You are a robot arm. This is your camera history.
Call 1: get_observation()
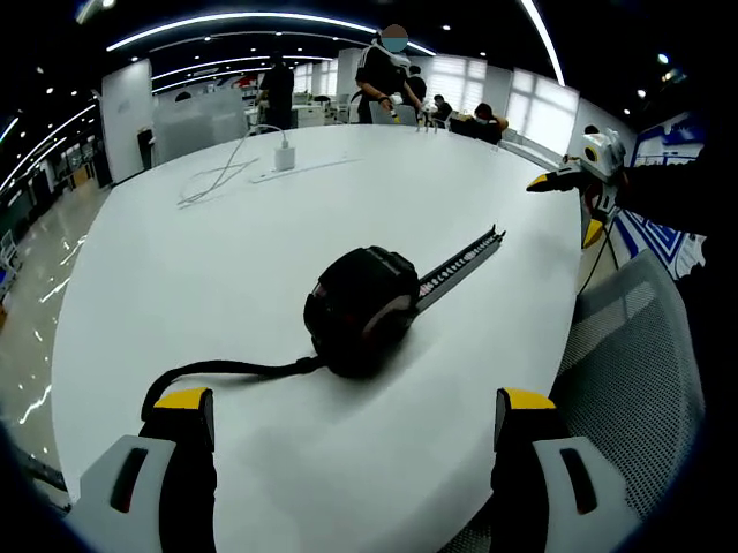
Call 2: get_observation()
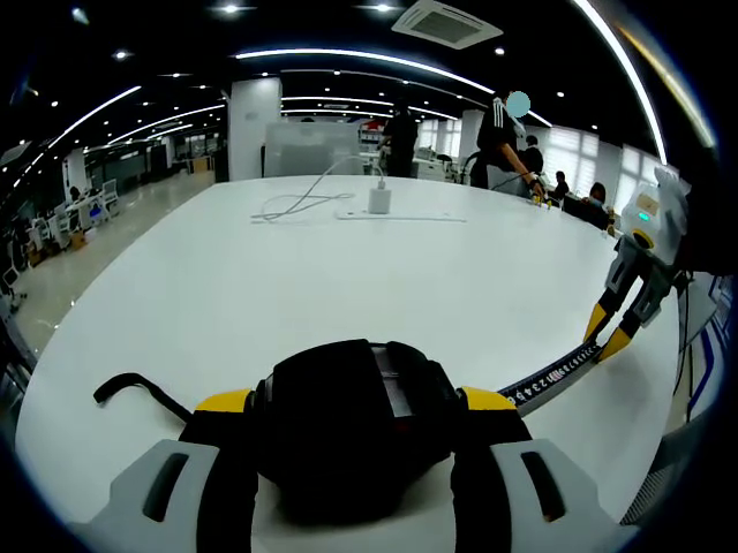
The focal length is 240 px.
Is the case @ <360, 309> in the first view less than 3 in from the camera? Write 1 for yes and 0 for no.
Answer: 0
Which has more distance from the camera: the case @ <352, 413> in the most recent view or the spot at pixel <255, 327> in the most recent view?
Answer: the spot at pixel <255, 327> in the most recent view
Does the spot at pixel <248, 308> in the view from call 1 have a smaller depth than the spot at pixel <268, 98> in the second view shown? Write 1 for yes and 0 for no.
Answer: 1
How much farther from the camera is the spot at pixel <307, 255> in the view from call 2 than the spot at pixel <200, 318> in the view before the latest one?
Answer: 4.7 in
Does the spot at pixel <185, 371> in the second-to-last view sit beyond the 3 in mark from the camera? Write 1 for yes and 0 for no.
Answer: 1
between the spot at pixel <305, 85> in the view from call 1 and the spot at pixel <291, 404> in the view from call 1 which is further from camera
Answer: the spot at pixel <305, 85> in the view from call 1
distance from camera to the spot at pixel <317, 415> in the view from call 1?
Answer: 6.2 in
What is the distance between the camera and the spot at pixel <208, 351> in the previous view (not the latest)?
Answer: 7.1 in
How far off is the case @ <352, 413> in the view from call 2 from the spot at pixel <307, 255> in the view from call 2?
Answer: 10.9 in
